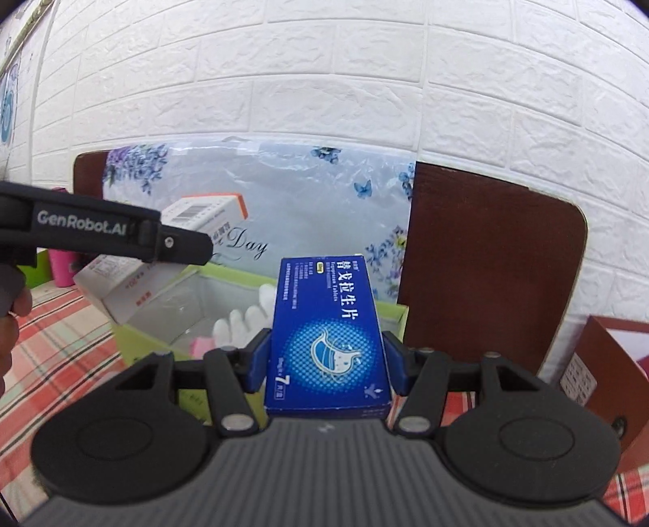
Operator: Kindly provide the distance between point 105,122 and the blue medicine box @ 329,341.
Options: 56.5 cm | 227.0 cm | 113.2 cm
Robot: 56.5 cm
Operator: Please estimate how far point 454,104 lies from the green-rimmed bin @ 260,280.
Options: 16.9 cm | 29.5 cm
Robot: 29.5 cm
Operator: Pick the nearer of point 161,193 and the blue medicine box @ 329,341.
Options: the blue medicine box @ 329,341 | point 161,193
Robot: the blue medicine box @ 329,341
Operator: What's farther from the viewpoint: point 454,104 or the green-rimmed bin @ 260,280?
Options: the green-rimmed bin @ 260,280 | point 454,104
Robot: the green-rimmed bin @ 260,280
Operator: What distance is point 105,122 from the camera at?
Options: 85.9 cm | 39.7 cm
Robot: 39.7 cm
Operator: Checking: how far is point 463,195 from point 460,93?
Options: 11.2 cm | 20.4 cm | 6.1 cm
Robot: 11.2 cm
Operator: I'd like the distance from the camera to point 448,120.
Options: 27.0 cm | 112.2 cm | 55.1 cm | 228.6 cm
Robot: 27.0 cm
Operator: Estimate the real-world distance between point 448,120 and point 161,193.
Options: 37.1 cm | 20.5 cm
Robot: 37.1 cm
